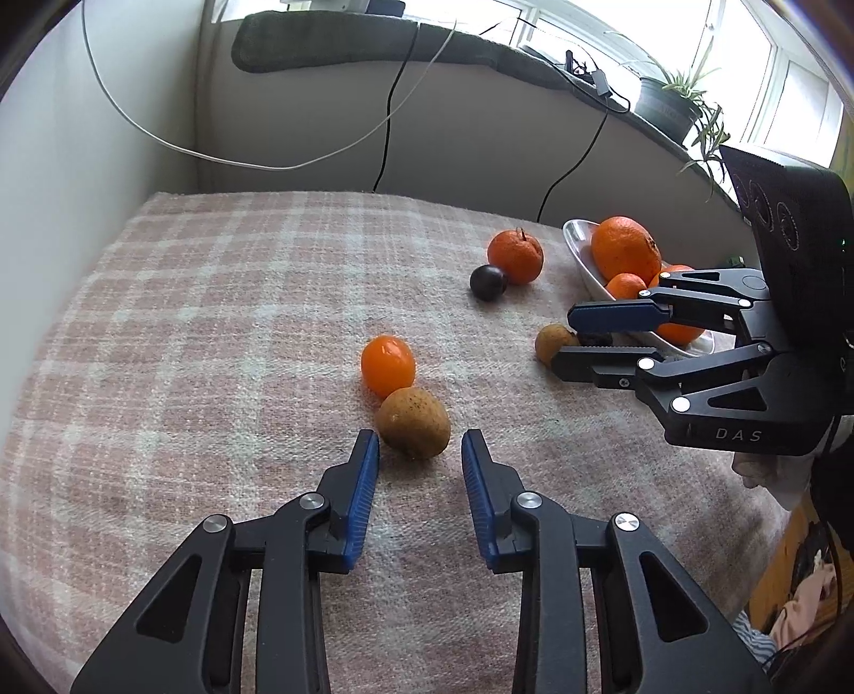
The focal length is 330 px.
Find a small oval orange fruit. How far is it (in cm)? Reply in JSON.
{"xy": [387, 357], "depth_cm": 14.0}
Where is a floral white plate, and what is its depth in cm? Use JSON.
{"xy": [576, 230], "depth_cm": 26.8}
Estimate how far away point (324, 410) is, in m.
0.135
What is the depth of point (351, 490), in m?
0.085
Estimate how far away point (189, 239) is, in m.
0.186
